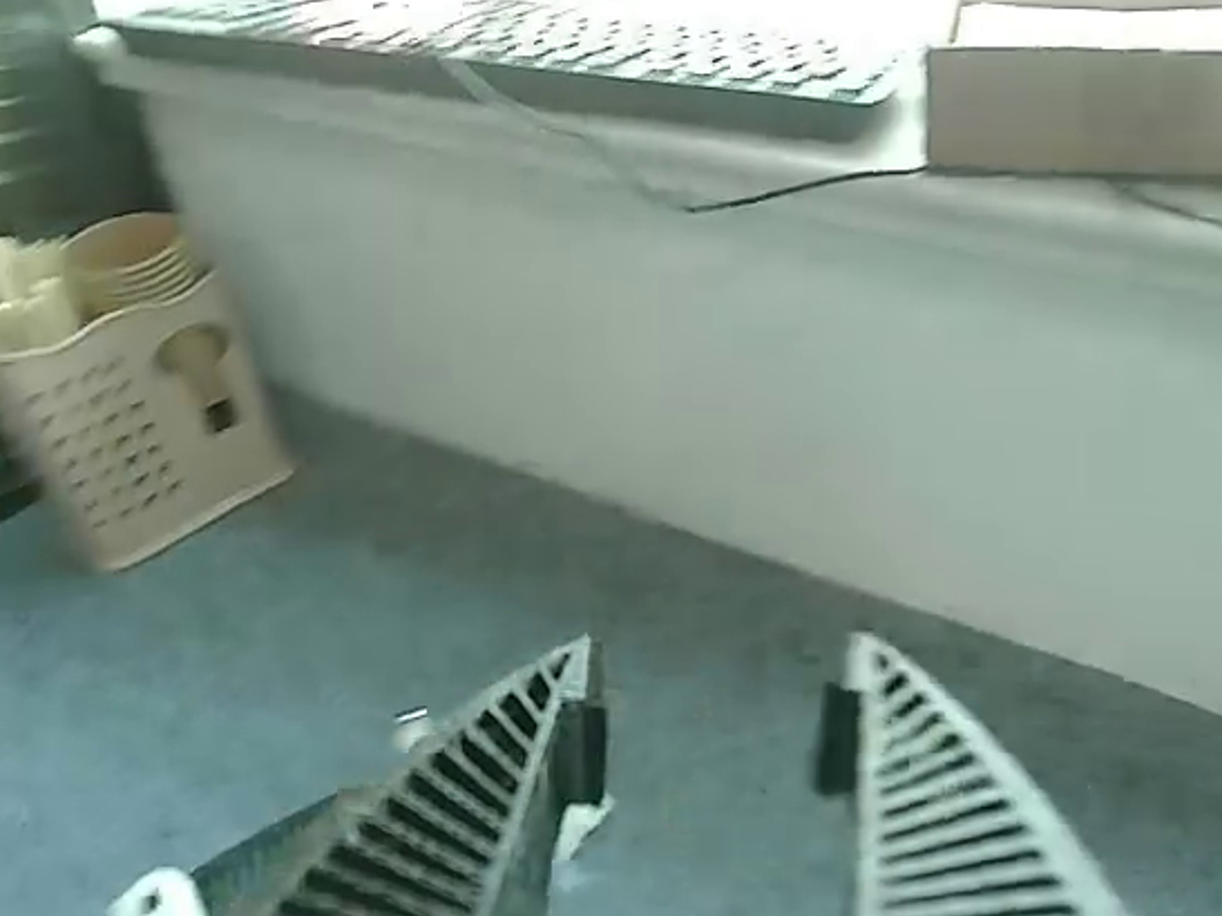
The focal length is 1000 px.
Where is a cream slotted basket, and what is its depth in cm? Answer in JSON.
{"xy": [121, 412], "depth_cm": 59.7}
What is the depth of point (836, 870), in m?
0.46
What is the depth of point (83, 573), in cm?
62.1
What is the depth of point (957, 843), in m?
0.09
